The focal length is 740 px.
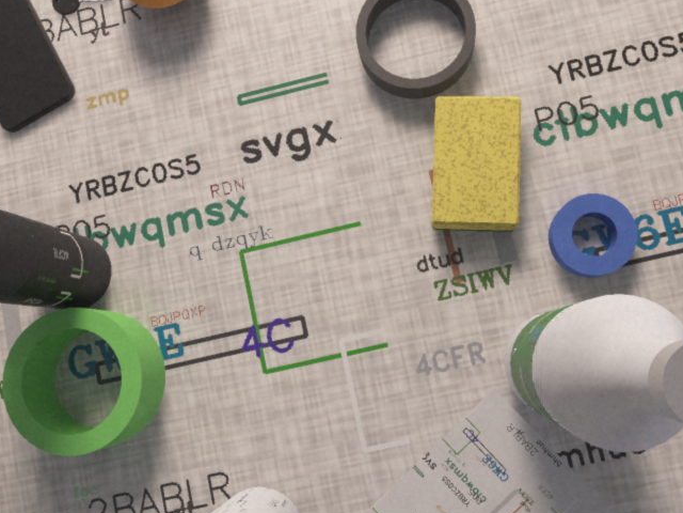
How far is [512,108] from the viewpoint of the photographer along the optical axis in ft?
1.764

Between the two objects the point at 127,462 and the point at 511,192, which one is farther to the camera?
the point at 127,462

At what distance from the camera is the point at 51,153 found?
0.609m

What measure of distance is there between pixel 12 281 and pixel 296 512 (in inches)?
10.02

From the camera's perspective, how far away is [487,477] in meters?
0.536

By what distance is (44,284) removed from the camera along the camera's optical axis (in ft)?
1.634

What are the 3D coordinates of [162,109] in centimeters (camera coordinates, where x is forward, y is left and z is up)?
(60.2, 14.6, 12.0)

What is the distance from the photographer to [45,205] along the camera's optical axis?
60.4 cm

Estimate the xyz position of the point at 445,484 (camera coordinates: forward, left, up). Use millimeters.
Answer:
(539, -76, -167)

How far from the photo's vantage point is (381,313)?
56.0cm

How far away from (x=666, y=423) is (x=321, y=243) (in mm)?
309

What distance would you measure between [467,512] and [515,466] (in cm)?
4.8

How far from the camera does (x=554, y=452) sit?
53.3 centimetres

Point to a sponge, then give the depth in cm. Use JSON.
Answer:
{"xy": [476, 164], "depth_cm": 53.6}

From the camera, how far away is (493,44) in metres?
0.575

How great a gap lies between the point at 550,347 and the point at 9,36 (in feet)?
1.680
